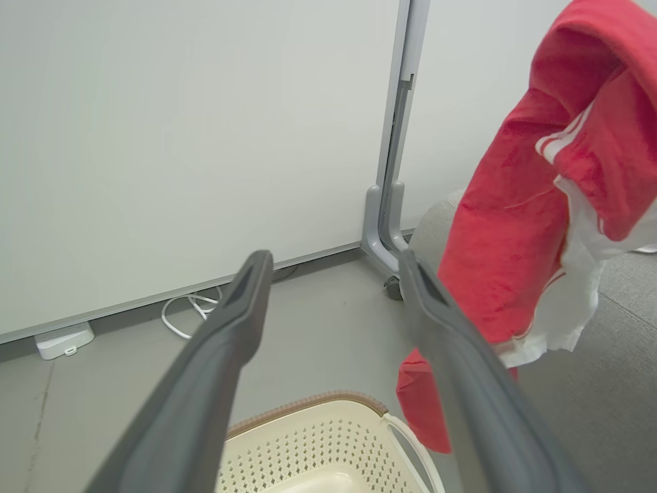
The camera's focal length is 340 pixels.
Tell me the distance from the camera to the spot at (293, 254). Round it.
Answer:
83 centimetres
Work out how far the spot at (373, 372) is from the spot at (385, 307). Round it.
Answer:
19 centimetres
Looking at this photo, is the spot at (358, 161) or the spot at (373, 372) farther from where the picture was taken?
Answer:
The spot at (358, 161)
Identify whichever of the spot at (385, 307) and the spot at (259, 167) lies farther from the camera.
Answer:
The spot at (385, 307)
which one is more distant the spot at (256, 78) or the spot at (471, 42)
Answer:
The spot at (471, 42)
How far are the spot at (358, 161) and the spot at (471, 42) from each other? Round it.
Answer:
39 centimetres
